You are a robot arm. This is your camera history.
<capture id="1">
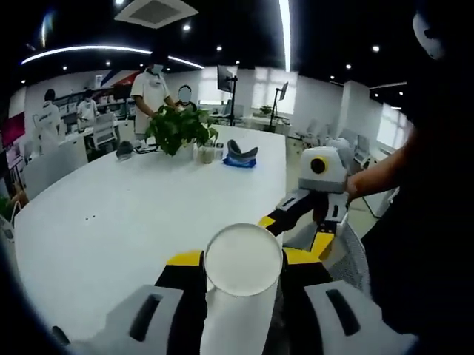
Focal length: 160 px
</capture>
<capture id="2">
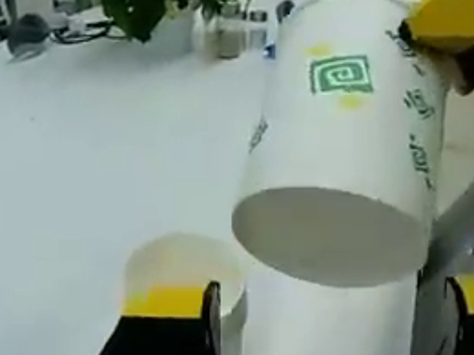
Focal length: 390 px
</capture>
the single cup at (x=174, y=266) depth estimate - 23.4 centimeters
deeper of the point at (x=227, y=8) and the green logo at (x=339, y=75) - the point at (x=227, y=8)
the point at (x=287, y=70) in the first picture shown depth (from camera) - 432.8 centimeters
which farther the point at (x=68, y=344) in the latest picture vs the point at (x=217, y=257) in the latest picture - the point at (x=68, y=344) in the latest picture
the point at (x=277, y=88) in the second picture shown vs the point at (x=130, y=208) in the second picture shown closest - the point at (x=277, y=88) in the second picture shown
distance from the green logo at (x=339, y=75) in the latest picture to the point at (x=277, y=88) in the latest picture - 2.0 centimeters
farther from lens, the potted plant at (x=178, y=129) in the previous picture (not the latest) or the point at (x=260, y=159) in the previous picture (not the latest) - the point at (x=260, y=159) in the previous picture (not the latest)
